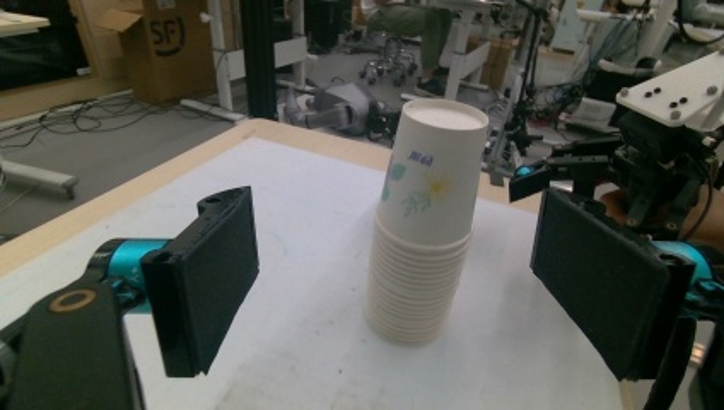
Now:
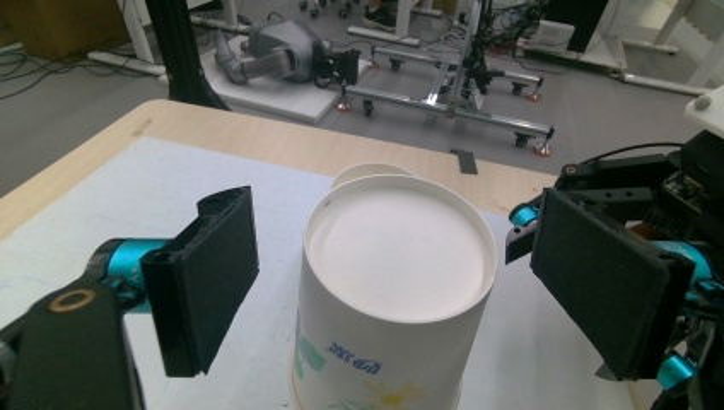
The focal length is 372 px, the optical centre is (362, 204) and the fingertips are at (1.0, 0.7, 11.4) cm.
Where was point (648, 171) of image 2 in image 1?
[607, 146]
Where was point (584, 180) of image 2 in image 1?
[567, 153]
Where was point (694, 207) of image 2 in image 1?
[631, 162]
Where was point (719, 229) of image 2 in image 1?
[648, 175]
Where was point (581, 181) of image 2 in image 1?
[565, 154]
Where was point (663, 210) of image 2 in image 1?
[614, 168]
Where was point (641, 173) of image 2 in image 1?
[602, 147]
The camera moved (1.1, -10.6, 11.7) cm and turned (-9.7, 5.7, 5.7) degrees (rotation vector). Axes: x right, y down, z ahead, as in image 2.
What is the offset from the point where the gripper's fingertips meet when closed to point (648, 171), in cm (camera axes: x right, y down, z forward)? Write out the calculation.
Same point in image 1: (607, 146)
Lens distortion: small
With the camera's turn undone = (607, 146) rotated by (9.7, -5.7, -5.7) degrees = (557, 62)
Disparity in y = 62 - 171 = -109 px
Pixels from centre = 62 - 204 = -142 px
Depth = (focal length * move down - pixels from centre * move ahead) / disparity = (372 * (-10.6) - (-142) * 11.7) / (-109) = (-3943.2 - (-1661.4)) / (-109) = -2281.8 / (-109) = 20.9 cm
Right of the camera = (x - centre x) * depth / focal length = (648 - 362) * 20.9 / 372 = 16.1 cm
Down from the camera = (y - centre y) * depth / focal length = (171 - 204) * 20.9 / 372 = -1.9 cm
Offset = (right, down, depth) - fingertips = (16.1, -1.9, 20.9) - (1.0, 0.7, 11.4) = (15.1, -2.6, 9.5) cm
Would the fingertips close on that exact spot? no
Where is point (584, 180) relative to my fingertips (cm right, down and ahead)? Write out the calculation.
Same point in image 1: (567, 153)
Lens distortion: small
With the camera's turn undone = (567, 153) rotated by (9.7, -5.7, -5.7) degrees = (519, 72)
Disparity in y = 72 - 180 = -108 px
Pixels from centre = 72 - 204 = -132 px
Depth = (focal length * move down - pixels from centre * move ahead) / disparity = (372 * (-10.6) - (-132) * 11.7) / (-108) = (-3943.2 - (-1544.4)) / (-108) = -2398.8 / (-108) = 22.2 cm
Right of the camera ~ 13.4 cm
Down from the camera ~ -1.5 cm
Offset = (right, down, depth) - fingertips = (13.4, -1.5, 22.2) - (1.0, 0.7, 11.4) = (12.4, -2.2, 10.8) cm
Would the fingertips close on that exact spot? no
